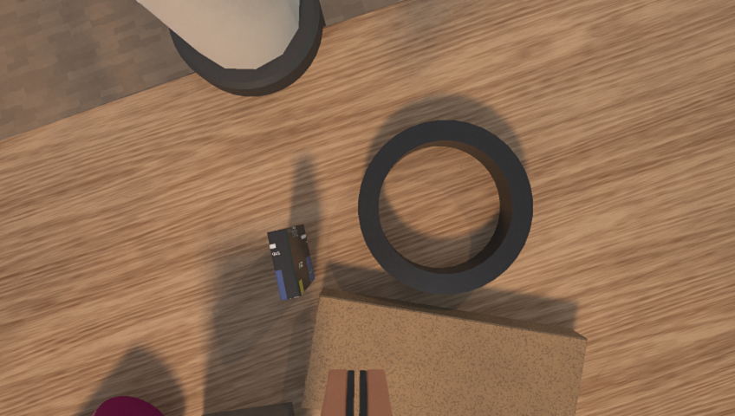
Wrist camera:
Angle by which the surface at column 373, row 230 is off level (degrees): 0
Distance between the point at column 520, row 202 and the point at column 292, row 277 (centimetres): 13
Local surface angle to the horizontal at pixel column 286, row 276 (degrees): 0
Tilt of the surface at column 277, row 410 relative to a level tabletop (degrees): 90
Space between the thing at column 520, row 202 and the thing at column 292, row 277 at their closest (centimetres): 4
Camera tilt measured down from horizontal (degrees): 89
